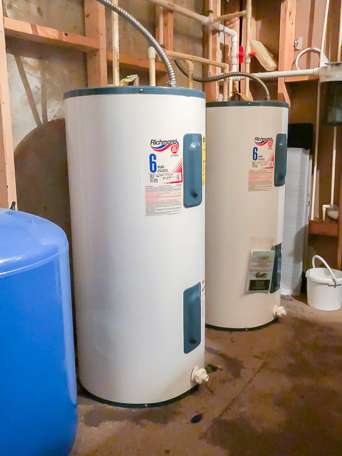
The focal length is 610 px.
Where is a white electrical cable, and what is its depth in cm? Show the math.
Location: (310, 50)
Edges: (296, 57), (325, 54)
Size in pixels = √((325 - 296)² + (57 - 54)²) = 29 px
True size ≈ 18.8 cm
Distance from the camera = focal length × true size / size in pixels = 610 × 18.8 / 29 = 395.4 cm
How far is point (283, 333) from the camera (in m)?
3.483
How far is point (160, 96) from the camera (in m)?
2.578
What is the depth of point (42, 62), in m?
2.989
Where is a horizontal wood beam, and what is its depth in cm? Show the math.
Location: (69, 42)
Edges: (4, 22), (165, 69)
Size in pixels = √((165 - 4)² + (69 - 22)²) = 168 px
True size ≈ 79.9 cm
Distance from the camera = focal length × true size / size in pixels = 610 × 79.9 / 168 = 290.1 cm
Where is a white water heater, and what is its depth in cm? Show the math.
Location: (137, 241)
Edges: (132, 86), (142, 405)
Size in pixels = √((142 - 132)² + (405 - 86)²) = 319 px
True size ≈ 141.5 cm
Distance from the camera = focal length × true size / size in pixels = 610 × 141.5 / 319 = 270.6 cm
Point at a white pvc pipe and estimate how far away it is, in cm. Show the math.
Location: (286, 73)
Edges: (254, 75), (319, 70)
Size in pixels = √((319 - 254)² + (75 - 70)²) = 65 px
True size ≈ 41.1 cm
Distance from the camera = focal length × true size / size in pixels = 610 × 41.1 / 65 = 385.7 cm
